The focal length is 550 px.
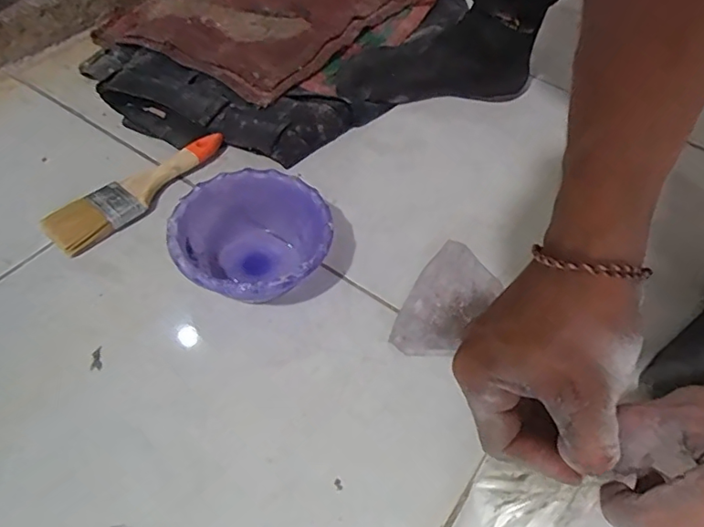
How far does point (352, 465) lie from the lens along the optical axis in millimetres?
386

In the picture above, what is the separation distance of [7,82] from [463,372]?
0.649m

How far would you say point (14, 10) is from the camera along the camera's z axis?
0.641 meters

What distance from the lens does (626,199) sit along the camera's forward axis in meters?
0.221

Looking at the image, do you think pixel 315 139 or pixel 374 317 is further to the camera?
pixel 315 139

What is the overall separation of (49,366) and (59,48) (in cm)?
45.5

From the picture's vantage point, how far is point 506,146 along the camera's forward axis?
606mm

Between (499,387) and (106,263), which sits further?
(106,263)

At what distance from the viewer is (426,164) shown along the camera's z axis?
58.5cm

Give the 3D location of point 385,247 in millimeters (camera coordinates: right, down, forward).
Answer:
(32, -15, 510)

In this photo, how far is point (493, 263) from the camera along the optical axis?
50.6 centimetres

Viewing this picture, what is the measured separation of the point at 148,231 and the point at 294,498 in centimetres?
27.6

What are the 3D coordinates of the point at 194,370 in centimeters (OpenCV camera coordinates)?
(-12.1, 8.2, 42.5)

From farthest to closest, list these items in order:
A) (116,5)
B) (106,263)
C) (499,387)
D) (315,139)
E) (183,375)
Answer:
(116,5) > (315,139) > (106,263) > (183,375) > (499,387)

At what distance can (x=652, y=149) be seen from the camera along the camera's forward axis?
224mm

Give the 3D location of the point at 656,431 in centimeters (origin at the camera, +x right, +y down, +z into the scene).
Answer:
(12.9, 7.1, 23.1)

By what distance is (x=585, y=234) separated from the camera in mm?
220

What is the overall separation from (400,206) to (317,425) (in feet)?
0.772

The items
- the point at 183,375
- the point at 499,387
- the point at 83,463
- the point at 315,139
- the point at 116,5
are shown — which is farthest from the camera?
the point at 116,5

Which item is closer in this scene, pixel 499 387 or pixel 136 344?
pixel 499 387

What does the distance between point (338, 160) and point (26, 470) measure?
1.267 feet

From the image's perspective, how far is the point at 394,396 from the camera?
1.374 feet

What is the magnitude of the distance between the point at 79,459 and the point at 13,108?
432mm
